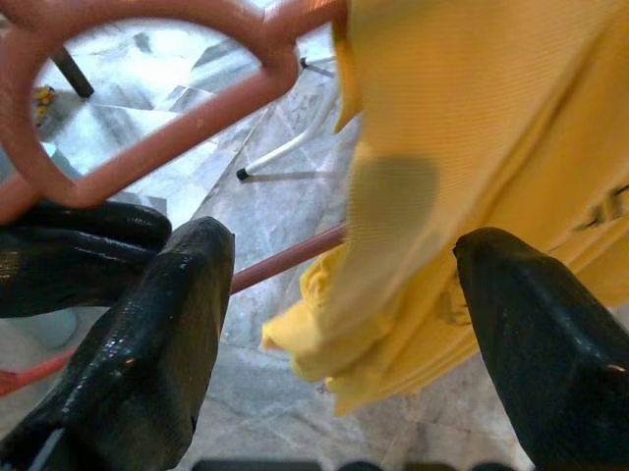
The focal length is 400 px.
### Let me know whether point (44,15) is farther from the camera than 30 millimetres. (yes/no)
Yes.

### I need the actual distance from point (586,291) to point (44,15), not the on-screen one.
103 millimetres.

### Going by depth from the camera, is point (89,287) the nearer one relative to point (198,193)? (yes/no)
Yes.

### does point (586,291) exceed 35 millimetres in distance from the camera
(yes/no)
Yes.

### Which object lies further away from the lens, point (286,400) or point (492,121)?
Point (286,400).

### what is distance between point (492,121) and point (433,431)
716 millimetres.

### What is the depth value of point (433,431)?
682 millimetres.

### Straight-line distance, point (89,287) to point (198,193)?
906 millimetres.

